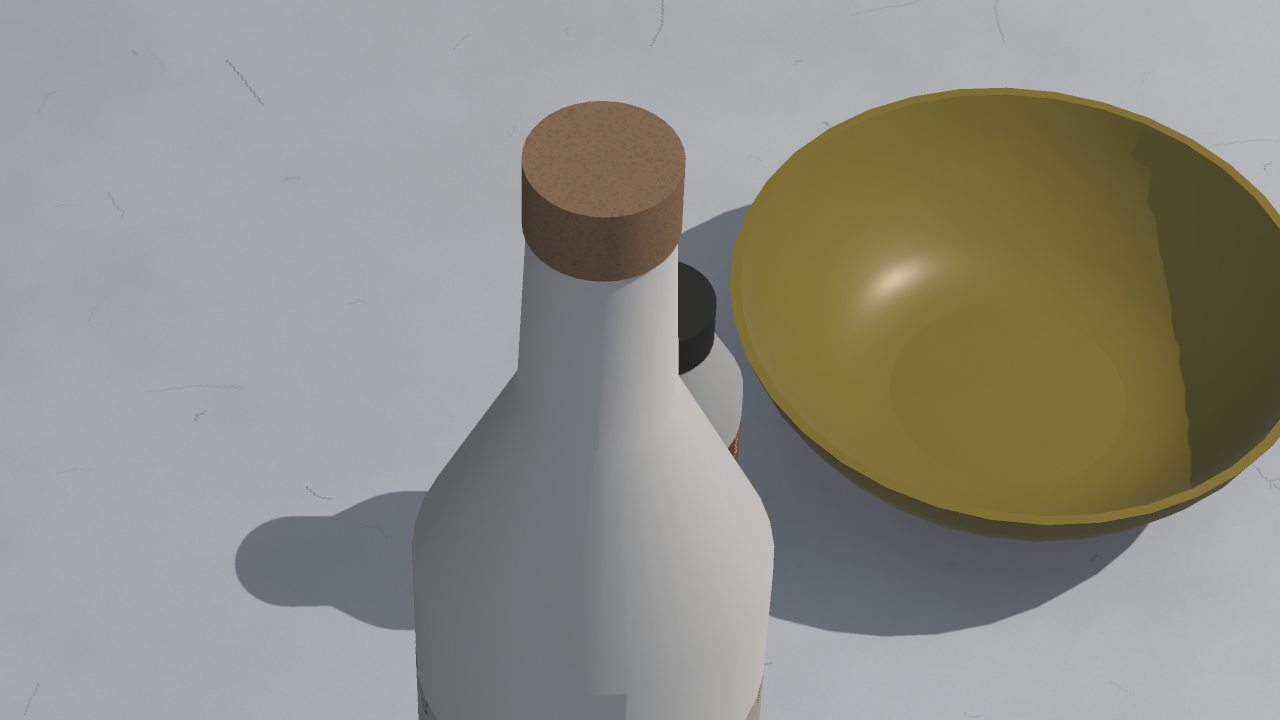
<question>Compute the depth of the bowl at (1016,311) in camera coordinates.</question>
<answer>96.5 centimeters or so.</answer>
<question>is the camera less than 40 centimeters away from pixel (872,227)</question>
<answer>No.</answer>
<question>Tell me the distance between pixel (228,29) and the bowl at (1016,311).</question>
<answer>approx 27.6 centimeters</answer>
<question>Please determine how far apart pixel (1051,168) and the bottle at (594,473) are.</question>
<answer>approx 38.0 centimeters</answer>
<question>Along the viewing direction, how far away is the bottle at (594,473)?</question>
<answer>Close to 62.4 centimeters.</answer>
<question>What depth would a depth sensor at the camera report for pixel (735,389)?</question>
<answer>84.4 centimeters from the camera.</answer>
